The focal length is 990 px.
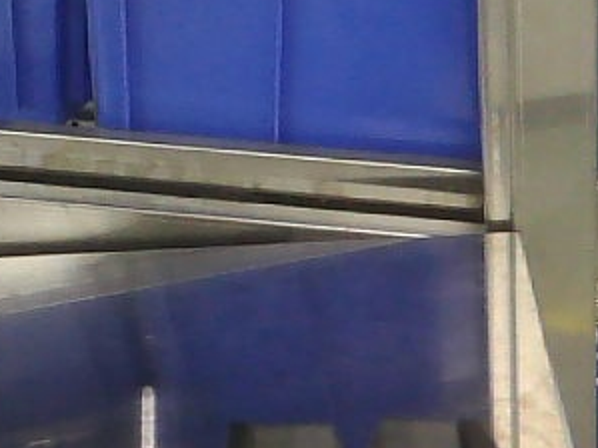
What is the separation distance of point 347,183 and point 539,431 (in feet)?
0.830

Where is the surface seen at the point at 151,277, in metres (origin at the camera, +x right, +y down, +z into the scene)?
(-0.083, 0.030, 0.560)

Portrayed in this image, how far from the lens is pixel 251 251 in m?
0.579

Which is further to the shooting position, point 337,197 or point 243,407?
point 337,197

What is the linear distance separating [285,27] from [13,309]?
230 mm

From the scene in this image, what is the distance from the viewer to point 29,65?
2.138ft

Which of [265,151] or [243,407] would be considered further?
[265,151]

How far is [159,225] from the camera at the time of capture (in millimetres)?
612

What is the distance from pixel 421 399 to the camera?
1.369ft

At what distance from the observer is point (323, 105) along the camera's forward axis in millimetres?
627

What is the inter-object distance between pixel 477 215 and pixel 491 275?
7.7 centimetres

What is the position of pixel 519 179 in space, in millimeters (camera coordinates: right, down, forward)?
(127, -26, 566)

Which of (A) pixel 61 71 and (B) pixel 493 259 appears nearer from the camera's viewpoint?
(B) pixel 493 259

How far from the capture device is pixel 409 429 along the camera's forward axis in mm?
109

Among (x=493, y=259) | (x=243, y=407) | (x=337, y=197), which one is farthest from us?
(x=337, y=197)

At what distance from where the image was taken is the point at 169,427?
410 mm

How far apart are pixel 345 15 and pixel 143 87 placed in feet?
0.457

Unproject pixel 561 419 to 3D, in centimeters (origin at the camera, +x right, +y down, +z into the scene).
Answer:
(10.6, 7.9, 39.5)

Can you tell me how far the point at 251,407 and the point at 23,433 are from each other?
3.67 inches

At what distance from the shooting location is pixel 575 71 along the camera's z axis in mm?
525

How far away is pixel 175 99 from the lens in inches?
24.97

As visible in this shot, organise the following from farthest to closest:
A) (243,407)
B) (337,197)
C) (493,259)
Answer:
1. (337,197)
2. (493,259)
3. (243,407)

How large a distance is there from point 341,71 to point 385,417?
0.266 m
